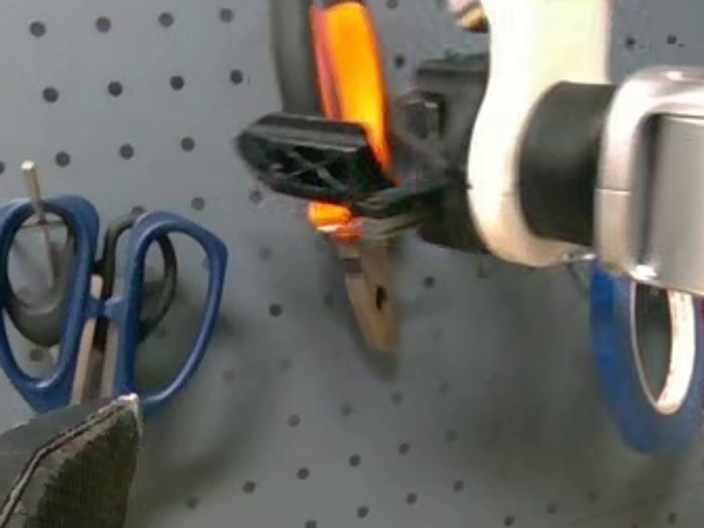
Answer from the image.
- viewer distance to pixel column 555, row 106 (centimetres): 24.1
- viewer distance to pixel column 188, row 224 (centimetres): 31.9
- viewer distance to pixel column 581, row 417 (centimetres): 42.0
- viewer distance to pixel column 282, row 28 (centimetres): 34.4
